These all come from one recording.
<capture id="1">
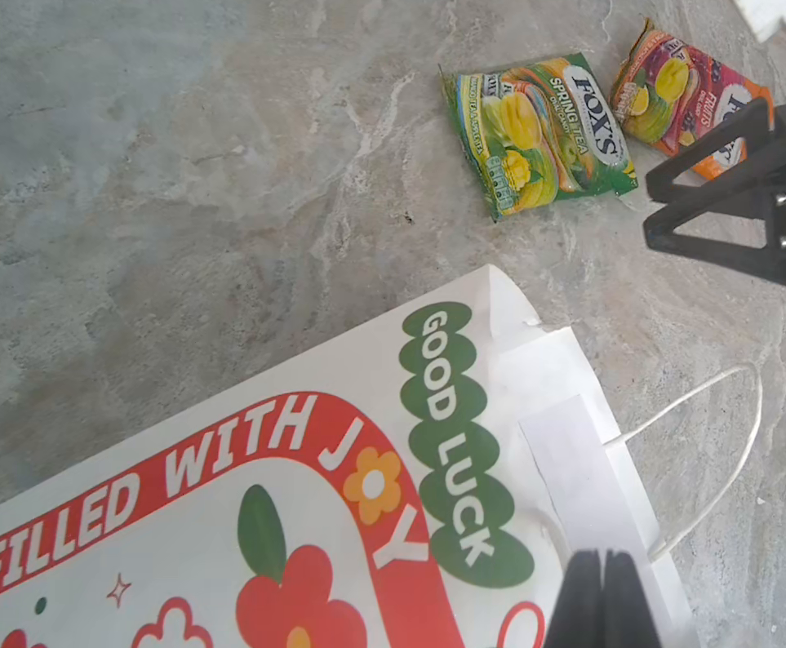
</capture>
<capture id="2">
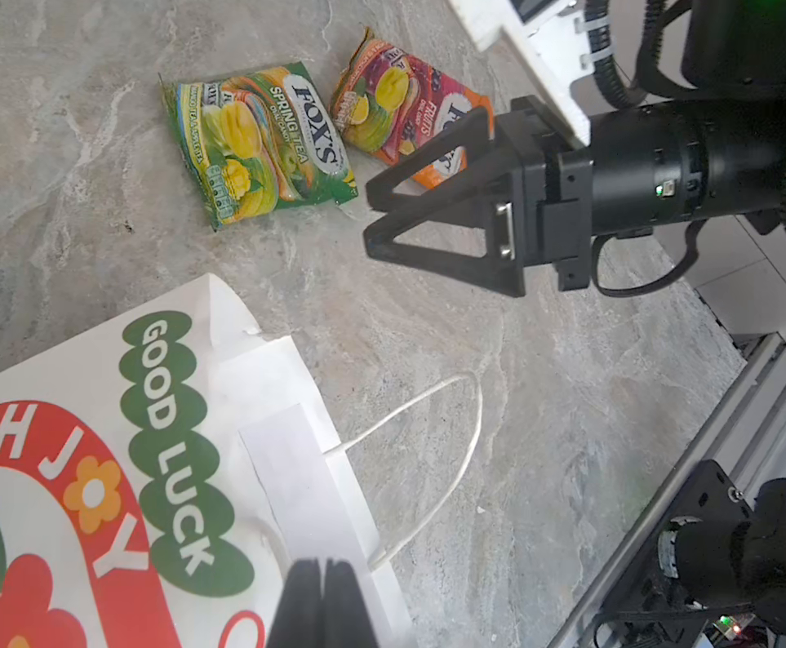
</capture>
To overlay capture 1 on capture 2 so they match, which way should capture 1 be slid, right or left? left
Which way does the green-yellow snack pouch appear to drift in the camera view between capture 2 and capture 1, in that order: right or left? right
